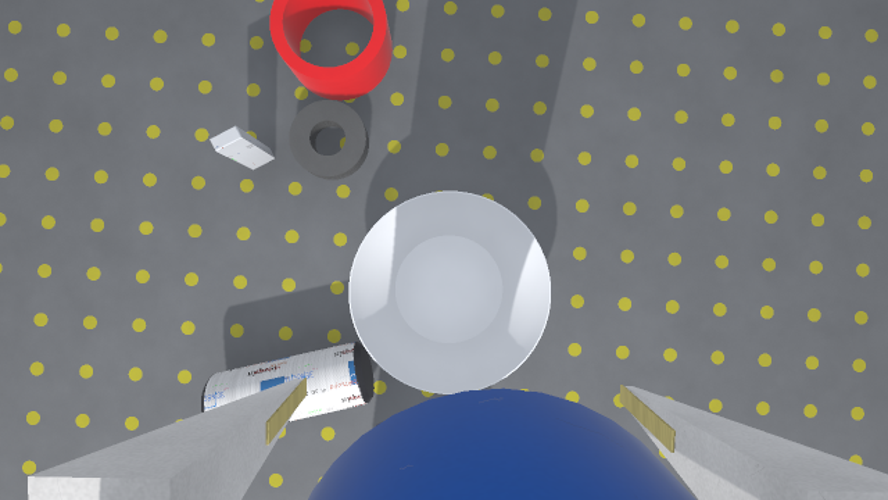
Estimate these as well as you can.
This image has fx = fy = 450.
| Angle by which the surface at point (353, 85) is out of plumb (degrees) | 0 |
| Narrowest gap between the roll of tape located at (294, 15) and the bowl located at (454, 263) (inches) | 4.5 |
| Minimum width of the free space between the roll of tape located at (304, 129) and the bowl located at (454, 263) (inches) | 2.4 |
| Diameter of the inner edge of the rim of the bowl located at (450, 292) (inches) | 6.5 |
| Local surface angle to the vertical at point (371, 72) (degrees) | 1 |
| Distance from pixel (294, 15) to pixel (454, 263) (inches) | 10.2 |
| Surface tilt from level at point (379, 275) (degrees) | 47 |
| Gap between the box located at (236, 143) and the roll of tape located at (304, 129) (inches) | 0.8 |
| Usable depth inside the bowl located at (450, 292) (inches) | 1.5 |
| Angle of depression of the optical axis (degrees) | 88 |
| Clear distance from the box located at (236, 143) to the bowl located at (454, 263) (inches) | 4.6 |
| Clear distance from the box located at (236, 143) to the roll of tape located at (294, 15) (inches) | 2.6 |
